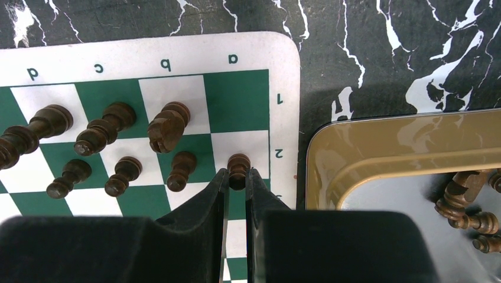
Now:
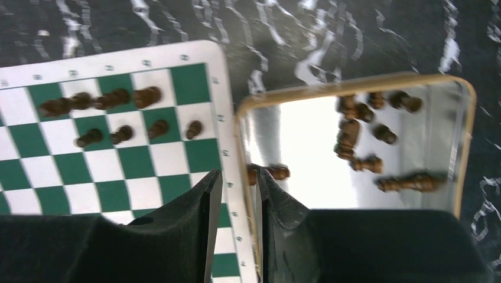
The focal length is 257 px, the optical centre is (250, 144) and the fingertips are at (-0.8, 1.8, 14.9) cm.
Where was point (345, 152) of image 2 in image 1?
[453, 209]
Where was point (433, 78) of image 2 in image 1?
out of view
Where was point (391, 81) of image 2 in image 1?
out of view
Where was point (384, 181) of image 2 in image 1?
[486, 239]
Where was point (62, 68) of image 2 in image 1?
[14, 63]
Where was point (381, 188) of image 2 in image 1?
[482, 247]
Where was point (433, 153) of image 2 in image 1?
out of view
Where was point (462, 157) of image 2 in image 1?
out of view
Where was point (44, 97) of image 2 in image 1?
out of view
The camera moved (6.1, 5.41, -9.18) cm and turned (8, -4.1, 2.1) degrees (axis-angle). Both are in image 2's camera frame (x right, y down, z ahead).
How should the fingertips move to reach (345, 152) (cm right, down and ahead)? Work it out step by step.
Match in image 1: (453, 209)
Lens distortion: small
Without the rotation = (453, 209) rotated by (-8, 4.1, -2.1) degrees = (499, 246)
Shift in x = 499 - 345 = 154 px
Pixels from centre = 499 - 250 = 249 px
Depth = (focal length · move right - pixels from centre · move ahead) / shift = (257 · 6.1 - 249 · (-9.18)) / 154 = (1567.7 - (-2285.82)) / 154 = 3853.52 / 154 = 25.0 cm
Right of the camera = (x - centre x) · depth / focal length = (345 - 250) · 25.0 / 257 = 9.2 cm
Down from the camera = (y - centre y) · depth / focal length = (152 - 144) · 25.0 / 257 = 0.8 cm
Offset = (right, down, depth) - fingertips = (9.2, 0.8, 25.0) - (-0.8, 1.8, 14.9) = (10.0, -1.0, 10.1) cm
Between the fingers? no
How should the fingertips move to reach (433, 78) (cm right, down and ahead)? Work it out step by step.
Match in image 1: out of view, so can't triangulate
Depth by eye ≈ 19.5 cm
Right of the camera ≈ 14.1 cm
Down from the camera ≈ -5.0 cm
Offset = (right, down, depth) - fingertips = (14.1, -5.0, 19.5) - (-0.8, 1.8, 14.9) = (14.9, -6.8, 4.6) cm
Between the fingers? no
